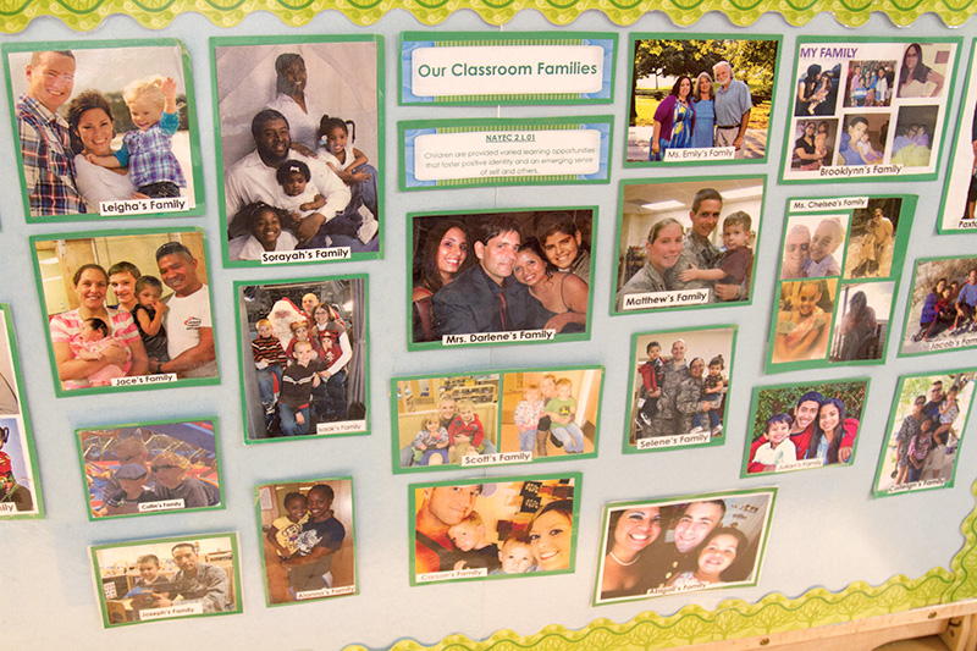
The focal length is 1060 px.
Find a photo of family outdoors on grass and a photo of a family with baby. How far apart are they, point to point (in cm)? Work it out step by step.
Photo of family outdoors on grass: pixel (701, 99), depth: about 121.6 cm
Photo of a family with baby: pixel (299, 144), depth: about 115.8 cm
Gap across the image: about 45.3 cm
Depth gap = 121.6 - 115.8 = 5.8 cm
Straight-line distance = sqrt(gap across the image^2 + depth gap^2) = sqrt(45.3^2 + 5.8^2) = 45.7 cm
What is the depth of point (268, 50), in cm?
112.5
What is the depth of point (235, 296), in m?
1.201
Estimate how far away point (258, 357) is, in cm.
122.9
